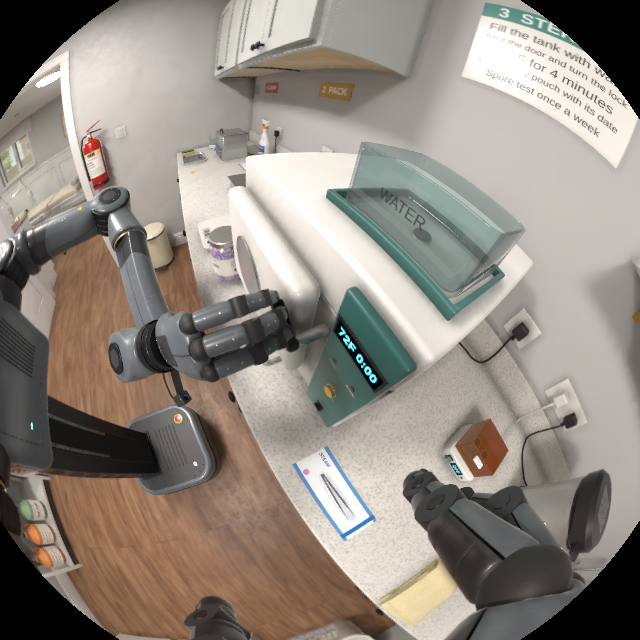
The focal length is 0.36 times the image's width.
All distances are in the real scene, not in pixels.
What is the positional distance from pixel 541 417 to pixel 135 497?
6.302 ft

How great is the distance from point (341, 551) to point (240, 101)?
237.7 centimetres

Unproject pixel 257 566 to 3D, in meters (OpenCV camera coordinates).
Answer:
(-0.343, 1.352, 0.679)

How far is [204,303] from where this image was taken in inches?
20.12

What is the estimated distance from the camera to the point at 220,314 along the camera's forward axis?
171 mm

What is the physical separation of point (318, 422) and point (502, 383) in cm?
54.1

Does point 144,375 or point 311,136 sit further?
point 311,136

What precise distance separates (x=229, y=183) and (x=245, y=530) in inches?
70.68

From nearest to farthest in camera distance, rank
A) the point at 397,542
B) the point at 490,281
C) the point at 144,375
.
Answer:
1. the point at 490,281
2. the point at 144,375
3. the point at 397,542

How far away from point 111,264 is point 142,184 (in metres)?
0.980

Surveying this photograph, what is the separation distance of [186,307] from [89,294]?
123.0 cm

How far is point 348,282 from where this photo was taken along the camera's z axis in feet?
0.619

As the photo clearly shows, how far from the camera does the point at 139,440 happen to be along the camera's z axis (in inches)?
27.42

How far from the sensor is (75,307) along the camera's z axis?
1.266 meters

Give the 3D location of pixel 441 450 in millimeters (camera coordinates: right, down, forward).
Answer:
(271, 292, 400)

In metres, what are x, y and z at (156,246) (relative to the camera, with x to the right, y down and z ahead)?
(-1.356, -0.609, 1.479)

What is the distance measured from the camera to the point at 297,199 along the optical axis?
0.220m

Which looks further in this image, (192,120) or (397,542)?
(192,120)

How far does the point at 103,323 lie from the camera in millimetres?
1277

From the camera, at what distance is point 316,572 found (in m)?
0.702

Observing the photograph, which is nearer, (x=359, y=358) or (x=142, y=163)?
(x=359, y=358)

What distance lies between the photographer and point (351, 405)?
0.243 metres

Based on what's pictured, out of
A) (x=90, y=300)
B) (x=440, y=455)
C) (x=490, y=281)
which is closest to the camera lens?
(x=490, y=281)
